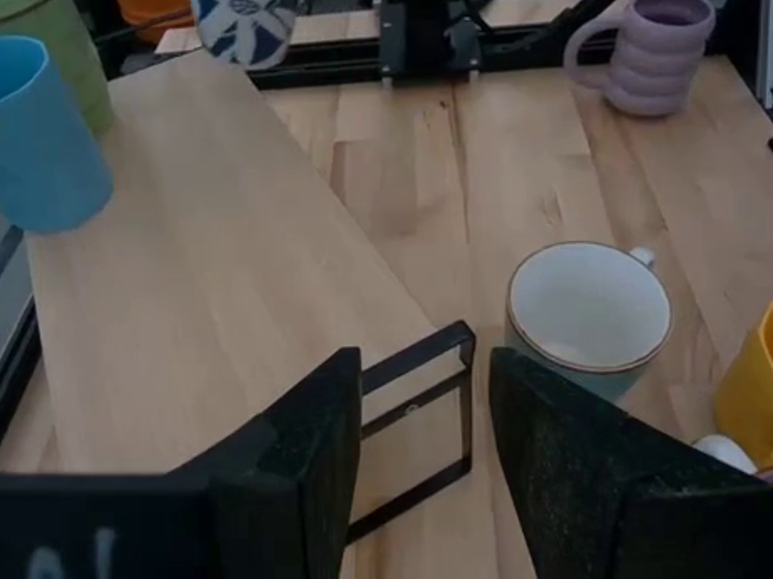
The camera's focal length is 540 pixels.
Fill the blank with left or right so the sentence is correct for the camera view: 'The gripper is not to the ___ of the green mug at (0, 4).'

Left.

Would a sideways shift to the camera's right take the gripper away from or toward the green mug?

Away from.

